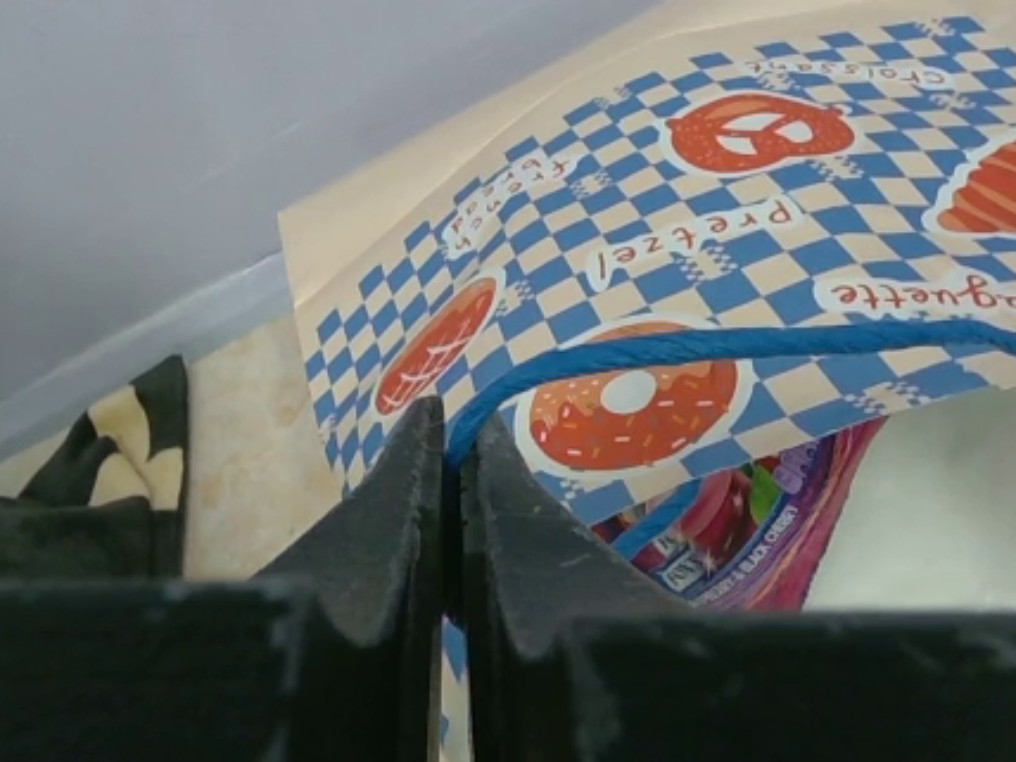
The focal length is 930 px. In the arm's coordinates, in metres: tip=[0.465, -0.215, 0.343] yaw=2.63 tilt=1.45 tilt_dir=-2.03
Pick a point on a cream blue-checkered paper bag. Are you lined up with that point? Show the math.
Cream blue-checkered paper bag: at (805, 145)
Spot straight below the gripper: (705, 721)
Error right in the image ≈ 0.071 m
Error up in the image ≈ 0.118 m
Image right, in the arm's axes = (cos(yaw), sin(yaw)) = (cos(2.63), sin(2.63)) = (-0.872, 0.490)
Image up, in the arm's axes = (-sin(yaw), cos(yaw)) = (-0.490, -0.872)
Move = error right · image right + error up · image up = 0.071 · (-0.872, 0.490) + 0.118 · (-0.490, -0.872) = (-0.120, -0.068) m
Goal = tip + move = (0.465, -0.215) + (-0.120, -0.068) = (0.345, -0.283) m
Distance to move = √((-0.120)² + (-0.068)²) = 0.138 m
Lined up (within 0.02 m)? 0.138 ≥ 0.02, so no
